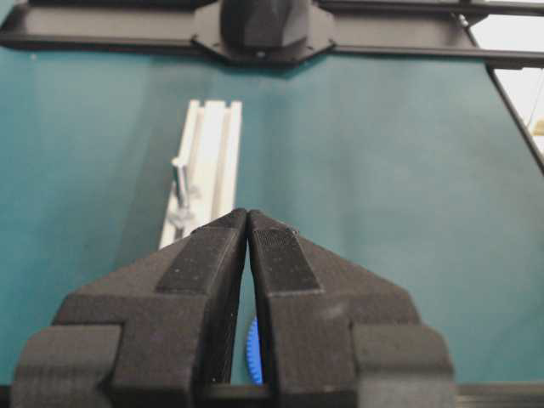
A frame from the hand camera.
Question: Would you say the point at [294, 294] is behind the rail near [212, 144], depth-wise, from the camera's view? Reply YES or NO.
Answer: NO

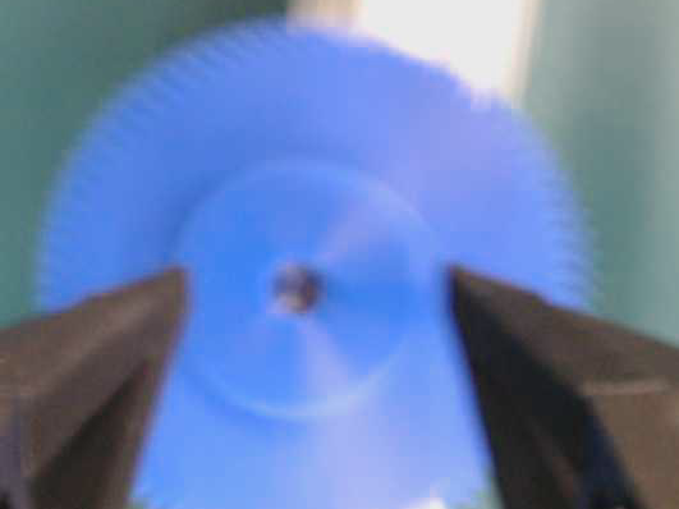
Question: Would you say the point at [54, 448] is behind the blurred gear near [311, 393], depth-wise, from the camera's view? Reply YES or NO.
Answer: NO

